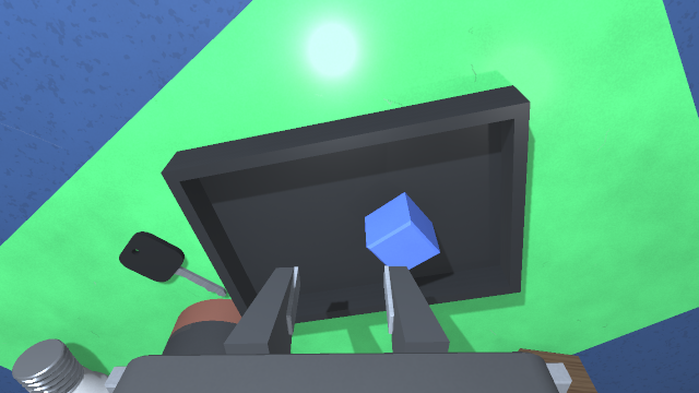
The bulb at 56,370 lies at a distance from the tray at 353,186 of about 20 cm.
The range offset of the bulb at 56,370 beyond the block at 401,234 is 6 cm.
The camera is separated from the tray at 353,186 by 18 cm.
The distance from the camera to the key at 161,261 exceeds that to the spot at pixel 459,38 by 6 cm.
The depth of the spot at pixel 301,307 is 21 cm.
In this image, the depth of the spot at pixel 497,46 is roughly 15 cm.
